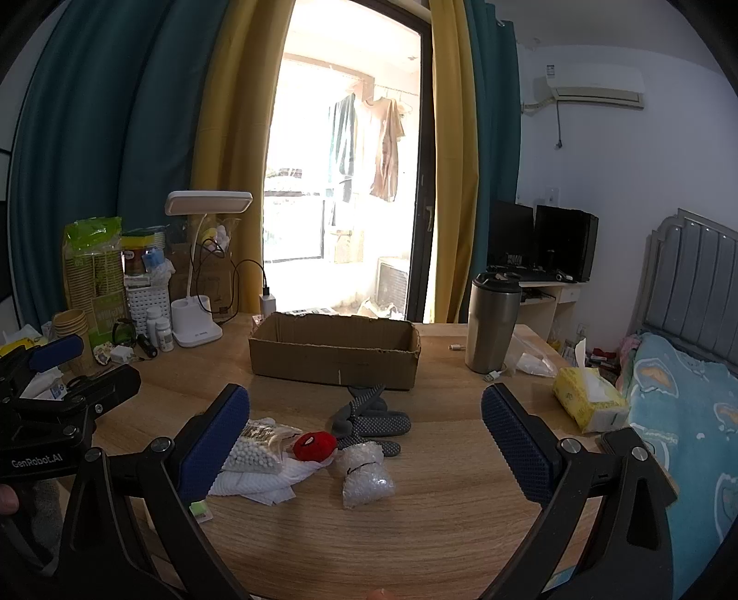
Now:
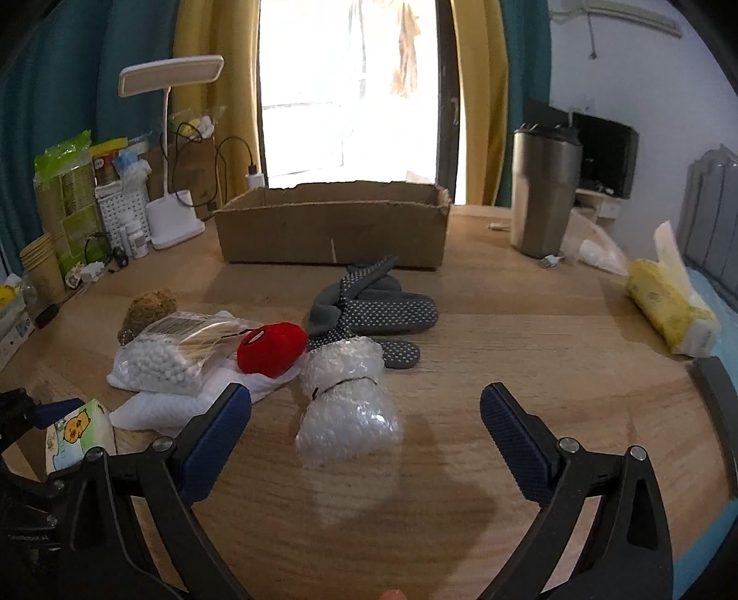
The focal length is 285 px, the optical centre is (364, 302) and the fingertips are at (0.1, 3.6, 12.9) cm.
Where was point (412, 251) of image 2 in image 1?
[394, 380]
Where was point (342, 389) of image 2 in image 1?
[365, 468]
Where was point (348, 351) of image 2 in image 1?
[365, 449]
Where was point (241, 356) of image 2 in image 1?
[301, 451]
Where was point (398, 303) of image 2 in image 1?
[386, 418]
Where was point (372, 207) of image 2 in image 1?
[369, 353]
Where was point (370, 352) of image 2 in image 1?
[376, 450]
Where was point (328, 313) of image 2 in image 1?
[346, 426]
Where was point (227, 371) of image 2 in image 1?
[291, 460]
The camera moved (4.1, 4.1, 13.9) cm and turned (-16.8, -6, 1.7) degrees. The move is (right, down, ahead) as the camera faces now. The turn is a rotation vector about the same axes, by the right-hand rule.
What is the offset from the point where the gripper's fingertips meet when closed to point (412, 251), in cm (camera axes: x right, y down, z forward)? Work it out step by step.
In image 1: (394, 380)
Lens distortion: too large to triangulate
Estimated depth ≈ 27.4 cm
Right of the camera = (x − centre x) × depth ÷ focal length = (412 − 364) × 27.4 ÷ 285 = 4.6 cm
Down from the camera = (y − centre y) × depth ÷ focal length = (251 − 302) × 27.4 ÷ 285 = -4.9 cm
From the fingertips = (right, down, depth) − fingertips = (4.6, -4.9, 27.4) − (0.1, 3.6, 12.9) = (4.5, -8.5, 14.5) cm
If I closed now, would that point be between the fingertips? no
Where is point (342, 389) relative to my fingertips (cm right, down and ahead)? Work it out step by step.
In image 1: (365, 468)
Lens distortion: large, but it mostly cancels out here
Corrected for the turn = (365, 468) rotated by (16.8, 6, -1.7) degrees = (397, 370)
Shift in x = 397 − 342 = 55 px
Pixels from centre = 397 − 364 = 33 px
Depth = (focal length × move right − pixels from centre × move ahead) ÷ shift = (285 × 4.1 − 33 × 13.9) ÷ 55 = (1168.5 − 458.7) ÷ 55 = 709.8 ÷ 55 = 12.9 cm
Right of the camera ≈ -1.0 cm
Down from the camera ≈ 4.1 cm
From the fingertips = (right, down, depth) − fingertips = (-1.0, 4.1, 12.9) − (0.1, 3.6, 12.9) = (-1.1, 0.5, 0.0) cm
If I closed now, would that point be between the fingertips? yes
